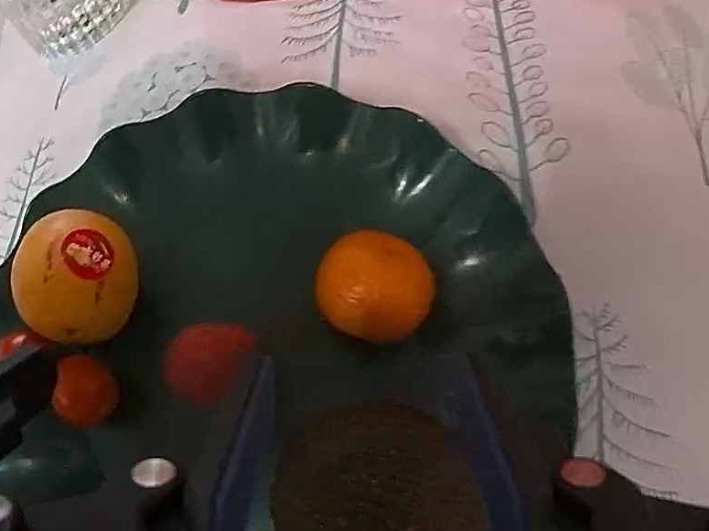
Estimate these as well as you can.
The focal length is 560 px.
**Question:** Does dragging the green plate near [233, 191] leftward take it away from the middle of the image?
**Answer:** Yes.

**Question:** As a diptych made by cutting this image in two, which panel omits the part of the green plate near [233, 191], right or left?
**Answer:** Right.

